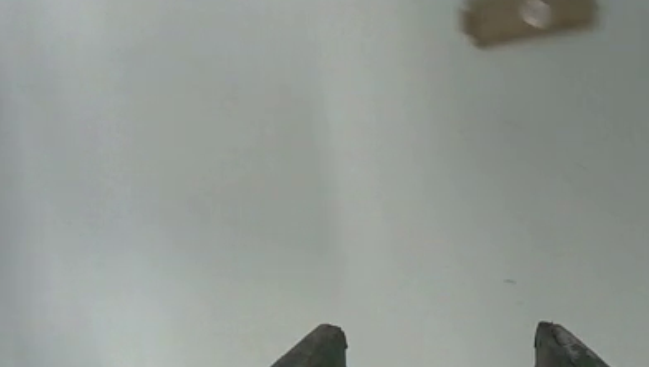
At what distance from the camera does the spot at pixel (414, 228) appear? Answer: That's 35.9 cm.
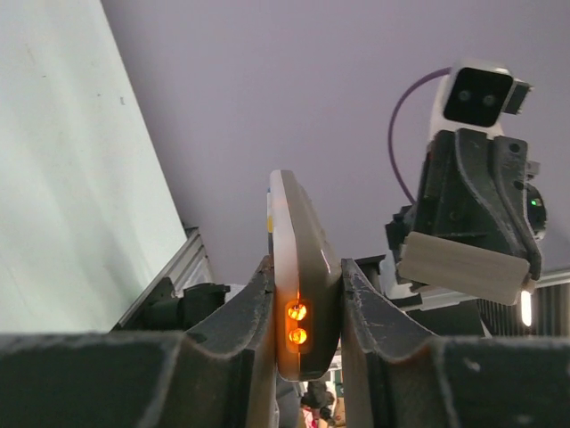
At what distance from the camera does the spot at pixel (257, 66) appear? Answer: That's 80.7 cm.
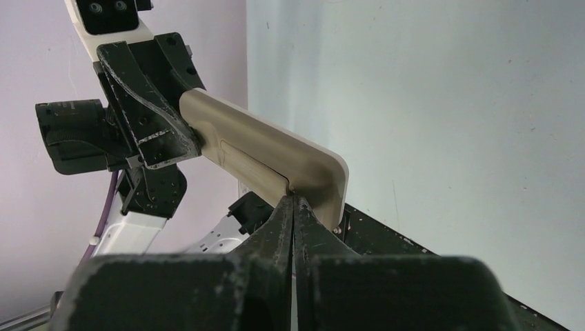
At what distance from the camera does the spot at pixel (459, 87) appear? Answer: That's 31.6 cm.
